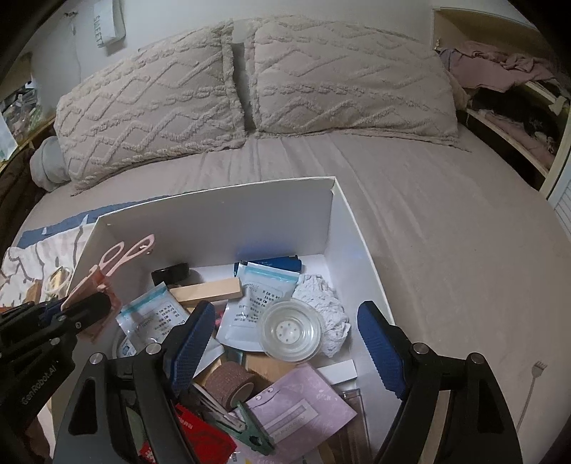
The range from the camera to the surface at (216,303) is 21 centimetres.
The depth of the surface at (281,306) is 18 centimetres.
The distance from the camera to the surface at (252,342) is 18 centimetres.
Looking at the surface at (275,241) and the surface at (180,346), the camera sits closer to the surface at (180,346).
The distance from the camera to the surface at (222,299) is 20 centimetres.
